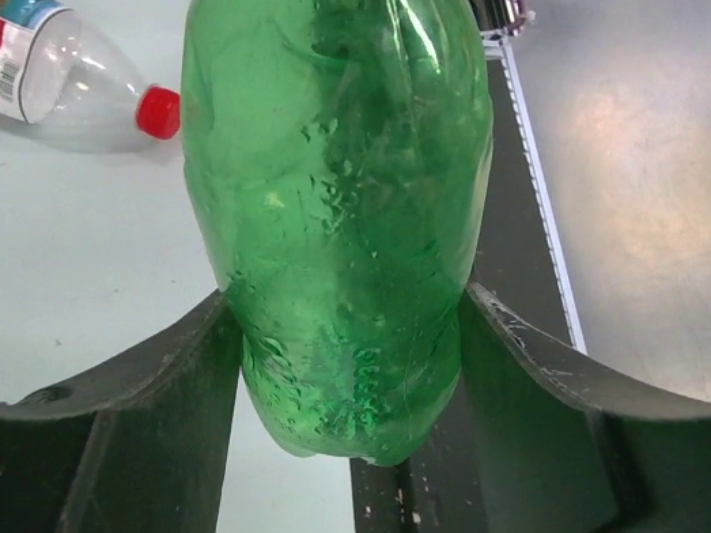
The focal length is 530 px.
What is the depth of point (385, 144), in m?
0.085
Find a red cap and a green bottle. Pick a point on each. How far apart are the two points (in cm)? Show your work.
Red cap: at (158, 113), depth ~ 33.8 cm
Green bottle: at (336, 104), depth ~ 8.2 cm
Offset across the image ~ 13.7 cm
Depth offset = 33.8 - 8.2 = 25.6 cm
Distance = sqrt(offset across the image**2 + depth offset**2) = sqrt(13.7**2 + 25.6**2) = 29.0 cm
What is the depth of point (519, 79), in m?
0.425
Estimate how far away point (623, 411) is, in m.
0.064
